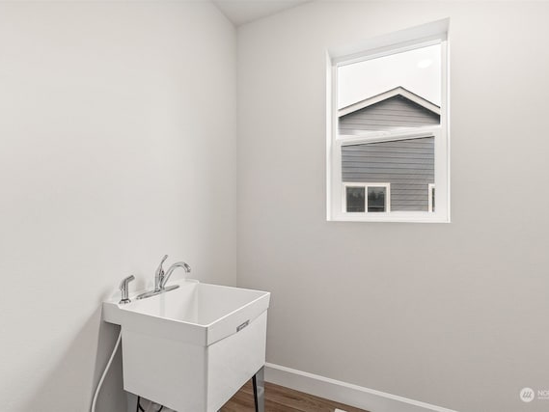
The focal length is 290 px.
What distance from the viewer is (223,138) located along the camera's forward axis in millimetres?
2015

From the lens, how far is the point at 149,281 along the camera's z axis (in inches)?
57.6

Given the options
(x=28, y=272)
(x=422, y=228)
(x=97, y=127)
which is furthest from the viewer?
(x=422, y=228)

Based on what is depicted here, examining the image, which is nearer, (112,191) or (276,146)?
(112,191)

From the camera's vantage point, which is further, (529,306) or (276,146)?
(276,146)

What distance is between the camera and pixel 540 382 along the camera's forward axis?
4.33ft

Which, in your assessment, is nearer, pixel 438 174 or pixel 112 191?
pixel 112 191

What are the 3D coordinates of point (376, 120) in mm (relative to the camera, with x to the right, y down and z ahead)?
(652, -546, 1817)

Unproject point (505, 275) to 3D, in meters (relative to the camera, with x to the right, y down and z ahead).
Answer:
(1.12, 0.34, 1.37)

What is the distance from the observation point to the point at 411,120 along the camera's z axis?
1728 millimetres

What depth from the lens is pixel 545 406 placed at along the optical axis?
4.31ft

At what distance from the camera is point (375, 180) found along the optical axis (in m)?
1.80

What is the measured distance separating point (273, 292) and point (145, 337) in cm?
95

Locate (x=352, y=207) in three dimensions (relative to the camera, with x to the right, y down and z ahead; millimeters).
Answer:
(510, 12, 1861)

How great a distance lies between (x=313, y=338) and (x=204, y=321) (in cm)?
70

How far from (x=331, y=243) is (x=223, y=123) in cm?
110

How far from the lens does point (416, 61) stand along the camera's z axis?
67.7 inches

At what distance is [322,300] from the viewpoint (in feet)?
5.92

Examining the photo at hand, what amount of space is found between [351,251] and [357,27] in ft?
4.42

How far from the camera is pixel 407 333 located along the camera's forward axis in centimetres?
158

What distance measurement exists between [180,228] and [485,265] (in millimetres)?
1610

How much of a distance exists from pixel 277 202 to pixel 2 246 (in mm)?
1357

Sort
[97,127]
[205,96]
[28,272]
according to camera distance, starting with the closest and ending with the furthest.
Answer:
1. [28,272]
2. [97,127]
3. [205,96]
